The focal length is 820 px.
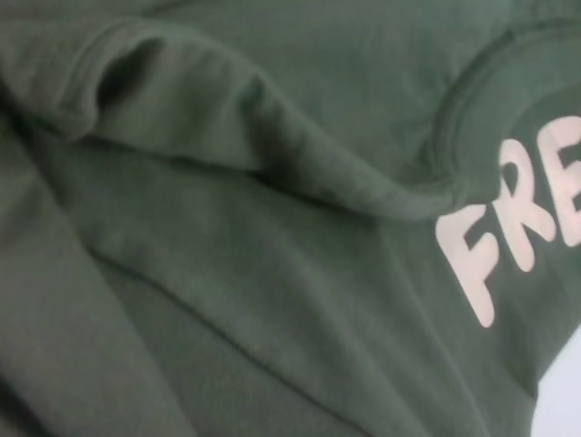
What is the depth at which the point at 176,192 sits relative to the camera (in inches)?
8.28

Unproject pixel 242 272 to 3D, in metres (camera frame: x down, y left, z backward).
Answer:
(0.014, 0.012, -0.215)

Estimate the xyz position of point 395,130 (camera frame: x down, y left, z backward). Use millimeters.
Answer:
(-29, -34, -265)

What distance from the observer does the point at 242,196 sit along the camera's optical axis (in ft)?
0.727

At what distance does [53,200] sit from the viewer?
0.190 meters

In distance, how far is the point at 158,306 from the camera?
0.200 m

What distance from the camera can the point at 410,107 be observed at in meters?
0.270

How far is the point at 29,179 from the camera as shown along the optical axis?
0.185m

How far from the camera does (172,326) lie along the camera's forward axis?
0.660 ft

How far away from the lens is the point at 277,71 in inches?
9.19

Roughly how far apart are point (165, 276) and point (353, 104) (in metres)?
0.088

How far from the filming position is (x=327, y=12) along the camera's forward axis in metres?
0.249

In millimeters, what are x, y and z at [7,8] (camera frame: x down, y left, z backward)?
(-47, 63, -189)

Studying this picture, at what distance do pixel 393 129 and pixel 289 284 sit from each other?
0.073 meters

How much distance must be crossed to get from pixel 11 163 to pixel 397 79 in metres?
0.132
